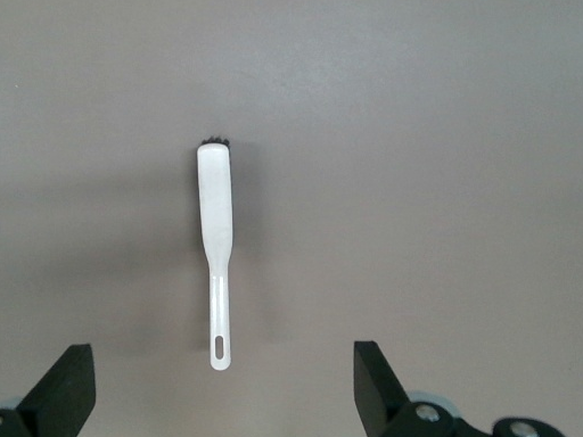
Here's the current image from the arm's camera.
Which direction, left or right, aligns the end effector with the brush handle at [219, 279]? Left, I think.
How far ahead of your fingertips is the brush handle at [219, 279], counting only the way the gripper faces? Still 0.393 m.
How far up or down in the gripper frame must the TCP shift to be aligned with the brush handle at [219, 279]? Go 0.102 m down.
